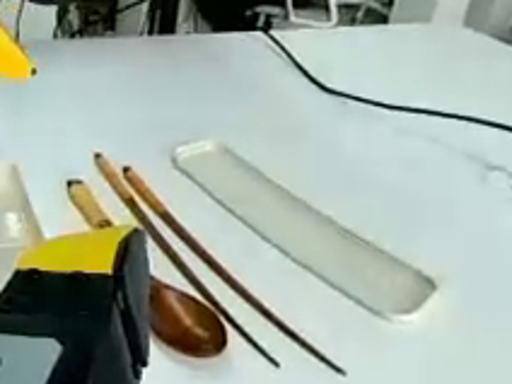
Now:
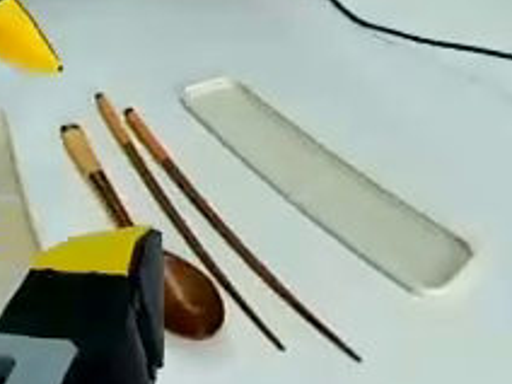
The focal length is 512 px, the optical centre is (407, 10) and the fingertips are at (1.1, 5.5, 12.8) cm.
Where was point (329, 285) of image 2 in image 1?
[312, 315]
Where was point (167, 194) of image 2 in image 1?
[167, 240]
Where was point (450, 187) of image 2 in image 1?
[415, 230]
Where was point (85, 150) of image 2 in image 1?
[90, 203]
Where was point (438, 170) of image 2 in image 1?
[403, 218]
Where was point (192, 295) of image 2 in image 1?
[197, 322]
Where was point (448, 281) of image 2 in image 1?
[416, 310]
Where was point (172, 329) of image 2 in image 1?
[173, 344]
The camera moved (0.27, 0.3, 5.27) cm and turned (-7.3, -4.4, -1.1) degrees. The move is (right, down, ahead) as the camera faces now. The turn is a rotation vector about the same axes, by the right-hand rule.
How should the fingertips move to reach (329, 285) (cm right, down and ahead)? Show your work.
In image 1: (312, 315)
Lens distortion: too large to triangulate
Depth ≈ 24.1 cm
Right of the camera ≈ -4.2 cm
Down from the camera ≈ 14.6 cm
From the fingertips = (right, down, depth) - fingertips = (-4.2, 14.6, 24.1) - (1.1, 5.5, 12.8) = (-5.3, 9.1, 11.3) cm
Would closing now pinch that exact spot? no
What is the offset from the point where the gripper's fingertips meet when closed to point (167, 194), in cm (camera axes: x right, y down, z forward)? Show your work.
In image 1: (167, 240)
Lens distortion: too large to triangulate
Depth ≈ 26.7 cm
Right of the camera ≈ -14.3 cm
Down from the camera ≈ 11.0 cm
From the fingertips = (right, down, depth) - fingertips = (-14.3, 11.0, 26.7) - (1.1, 5.5, 12.8) = (-15.4, 5.5, 13.9) cm
Would closing now pinch that exact spot? no
